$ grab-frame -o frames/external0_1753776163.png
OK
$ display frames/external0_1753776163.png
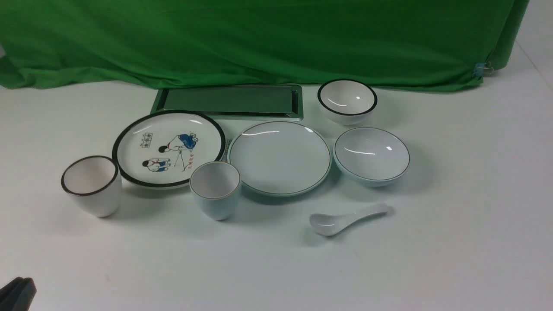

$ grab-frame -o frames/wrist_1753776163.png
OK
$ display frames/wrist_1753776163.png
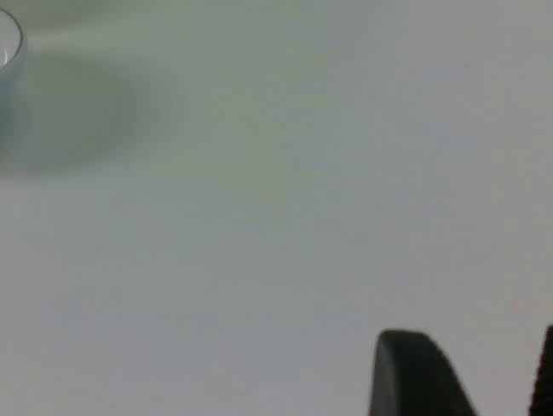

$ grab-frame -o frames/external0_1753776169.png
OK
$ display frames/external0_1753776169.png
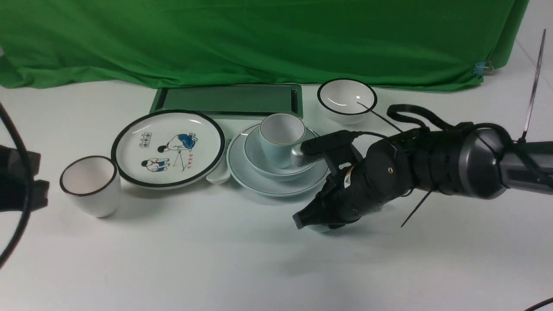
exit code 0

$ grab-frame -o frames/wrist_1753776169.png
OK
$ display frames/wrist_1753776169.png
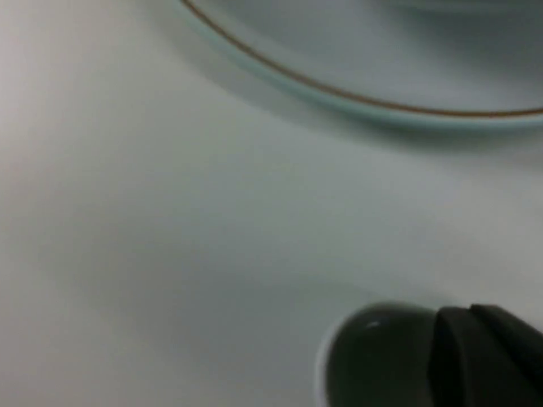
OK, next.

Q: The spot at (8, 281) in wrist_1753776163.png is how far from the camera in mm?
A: Along the camera's viewing axis, the spot at (8, 281) in wrist_1753776163.png is 320 mm out.
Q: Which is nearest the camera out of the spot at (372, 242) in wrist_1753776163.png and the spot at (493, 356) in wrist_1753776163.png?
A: Of the spot at (493, 356) in wrist_1753776163.png and the spot at (372, 242) in wrist_1753776163.png, the one nearer the lens is the spot at (493, 356) in wrist_1753776163.png.
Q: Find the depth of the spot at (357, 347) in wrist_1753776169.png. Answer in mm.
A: The distance between the camera and the spot at (357, 347) in wrist_1753776169.png comes out to 131 mm.
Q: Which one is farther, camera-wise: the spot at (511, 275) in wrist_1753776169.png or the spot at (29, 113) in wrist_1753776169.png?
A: Between the spot at (511, 275) in wrist_1753776169.png and the spot at (29, 113) in wrist_1753776169.png, the more distant from the lens is the spot at (29, 113) in wrist_1753776169.png.
